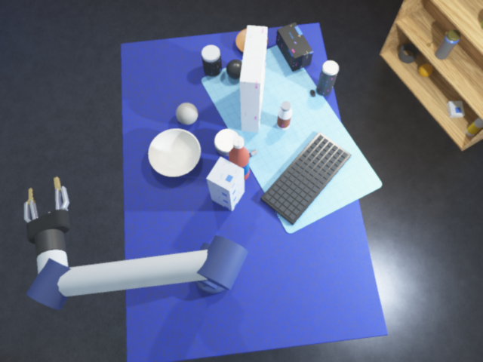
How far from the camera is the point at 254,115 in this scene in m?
1.309

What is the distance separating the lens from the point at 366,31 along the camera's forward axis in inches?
98.93

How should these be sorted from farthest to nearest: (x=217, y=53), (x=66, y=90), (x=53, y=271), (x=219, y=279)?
(x=66, y=90) → (x=217, y=53) → (x=53, y=271) → (x=219, y=279)

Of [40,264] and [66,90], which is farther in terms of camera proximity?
[66,90]

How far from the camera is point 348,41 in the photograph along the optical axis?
2491 mm

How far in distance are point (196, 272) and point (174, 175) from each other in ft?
1.593

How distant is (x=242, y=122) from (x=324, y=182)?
320 millimetres

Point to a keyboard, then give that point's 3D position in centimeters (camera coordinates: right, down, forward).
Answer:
(306, 178), at (20.1, -0.8, 134.2)

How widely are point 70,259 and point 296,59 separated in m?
1.424

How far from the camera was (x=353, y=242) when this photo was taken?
4.218ft

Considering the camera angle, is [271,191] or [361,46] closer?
[271,191]

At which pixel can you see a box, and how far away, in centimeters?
(226, 183), 115.9 centimeters

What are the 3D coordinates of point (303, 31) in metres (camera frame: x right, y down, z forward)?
(0.223, -0.542, 1.560)

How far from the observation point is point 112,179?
7.261 feet

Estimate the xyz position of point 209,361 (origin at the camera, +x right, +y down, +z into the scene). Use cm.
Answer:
(-14.2, 79.8, 190.2)

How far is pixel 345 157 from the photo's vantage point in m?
1.361

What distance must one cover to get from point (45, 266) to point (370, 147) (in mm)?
1735

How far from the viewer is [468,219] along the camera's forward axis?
2.108 meters

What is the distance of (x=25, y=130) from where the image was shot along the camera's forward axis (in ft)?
7.617
